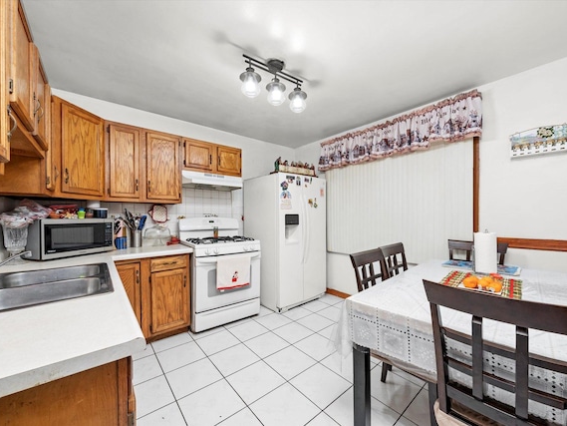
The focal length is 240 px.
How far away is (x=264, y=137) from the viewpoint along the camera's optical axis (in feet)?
12.5

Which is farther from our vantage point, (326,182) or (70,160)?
(326,182)

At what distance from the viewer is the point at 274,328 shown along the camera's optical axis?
2.64 m

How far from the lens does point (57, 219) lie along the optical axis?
201cm

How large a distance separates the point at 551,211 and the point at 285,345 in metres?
2.52

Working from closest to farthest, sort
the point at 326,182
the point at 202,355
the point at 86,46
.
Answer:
the point at 86,46 < the point at 202,355 < the point at 326,182

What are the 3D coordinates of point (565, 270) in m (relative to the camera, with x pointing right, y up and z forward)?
(2.21, -0.45, 1.85)

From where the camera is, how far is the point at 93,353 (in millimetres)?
699

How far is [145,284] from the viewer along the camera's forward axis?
7.61 ft

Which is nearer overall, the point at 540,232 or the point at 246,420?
the point at 246,420

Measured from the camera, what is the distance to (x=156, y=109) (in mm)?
2848

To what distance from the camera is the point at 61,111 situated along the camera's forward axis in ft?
6.40

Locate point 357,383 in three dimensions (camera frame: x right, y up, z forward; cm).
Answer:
(38, -89, 126)

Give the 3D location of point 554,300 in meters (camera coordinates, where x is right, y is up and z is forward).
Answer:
(1.31, -0.43, 1.14)

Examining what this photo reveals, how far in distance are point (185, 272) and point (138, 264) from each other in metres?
0.46

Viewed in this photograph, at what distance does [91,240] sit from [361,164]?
3.08 m

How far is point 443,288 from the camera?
0.82 meters

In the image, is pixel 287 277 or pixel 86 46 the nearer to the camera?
pixel 86 46

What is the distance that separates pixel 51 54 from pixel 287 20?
181cm

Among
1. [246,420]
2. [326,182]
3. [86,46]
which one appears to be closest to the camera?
[246,420]

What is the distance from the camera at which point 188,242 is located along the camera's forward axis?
2.74 meters

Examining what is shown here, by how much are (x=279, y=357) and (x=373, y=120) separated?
115 inches

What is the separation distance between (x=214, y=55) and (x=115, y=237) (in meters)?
2.05
